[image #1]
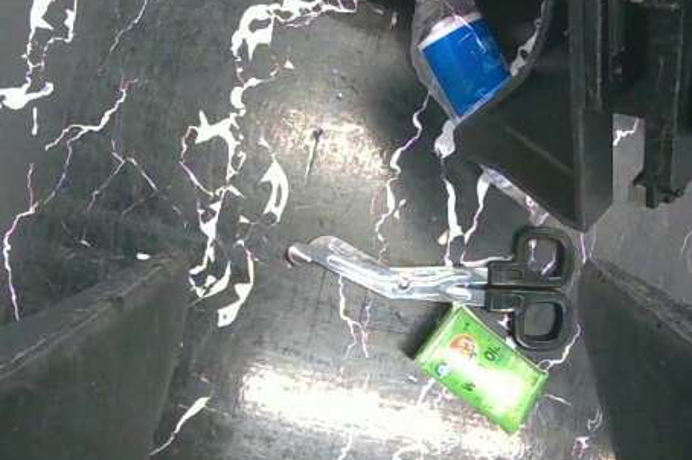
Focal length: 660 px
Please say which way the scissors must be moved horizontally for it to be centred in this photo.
left
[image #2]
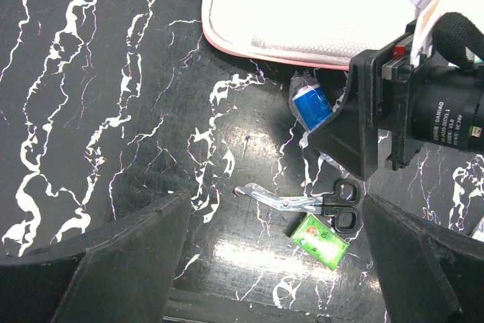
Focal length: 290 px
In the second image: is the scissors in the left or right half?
right
